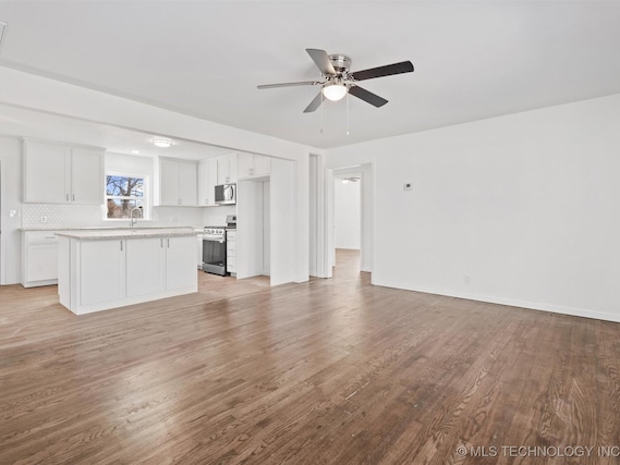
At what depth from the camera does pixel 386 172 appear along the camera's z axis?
5.50 meters

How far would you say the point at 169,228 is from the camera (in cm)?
744

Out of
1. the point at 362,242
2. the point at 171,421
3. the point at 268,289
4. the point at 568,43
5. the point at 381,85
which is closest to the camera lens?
the point at 171,421

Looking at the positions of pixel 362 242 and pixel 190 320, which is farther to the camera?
pixel 362 242

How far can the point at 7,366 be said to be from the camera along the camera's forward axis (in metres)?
2.51

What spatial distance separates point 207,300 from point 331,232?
3.00 metres

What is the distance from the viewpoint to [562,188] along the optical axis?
394cm

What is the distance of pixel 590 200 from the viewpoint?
12.4 feet

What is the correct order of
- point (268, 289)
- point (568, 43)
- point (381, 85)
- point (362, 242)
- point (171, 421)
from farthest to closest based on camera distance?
point (362, 242), point (268, 289), point (381, 85), point (568, 43), point (171, 421)

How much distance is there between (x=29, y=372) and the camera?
241 cm

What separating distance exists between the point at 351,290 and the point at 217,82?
356cm

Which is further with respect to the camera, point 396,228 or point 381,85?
point 396,228

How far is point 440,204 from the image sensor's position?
4.93 meters

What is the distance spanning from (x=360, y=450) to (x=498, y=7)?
277 centimetres

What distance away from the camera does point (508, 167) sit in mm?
4305

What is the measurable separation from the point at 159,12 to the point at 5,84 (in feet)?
6.14

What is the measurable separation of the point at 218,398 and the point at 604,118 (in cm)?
479

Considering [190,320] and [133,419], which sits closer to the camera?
[133,419]

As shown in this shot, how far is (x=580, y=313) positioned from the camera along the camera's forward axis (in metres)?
3.85

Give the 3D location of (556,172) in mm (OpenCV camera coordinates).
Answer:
(2974, -723, 3970)

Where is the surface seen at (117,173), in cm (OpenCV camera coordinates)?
(-413, -126, 694)

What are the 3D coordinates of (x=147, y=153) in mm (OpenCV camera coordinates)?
(-3422, -1674, 6841)

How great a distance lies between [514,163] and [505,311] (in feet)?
6.23
